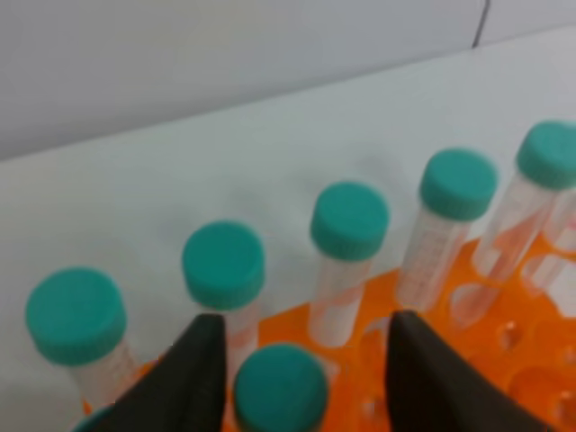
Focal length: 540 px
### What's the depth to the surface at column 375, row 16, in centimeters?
around 41.9 cm

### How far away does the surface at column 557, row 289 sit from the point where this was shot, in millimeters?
around 329 mm

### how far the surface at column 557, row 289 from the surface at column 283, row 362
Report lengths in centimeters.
around 27.4 cm

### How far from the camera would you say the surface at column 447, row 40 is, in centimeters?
around 47.2 cm

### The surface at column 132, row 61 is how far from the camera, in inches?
around 14.2 in

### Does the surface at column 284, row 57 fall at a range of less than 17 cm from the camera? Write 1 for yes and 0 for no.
0

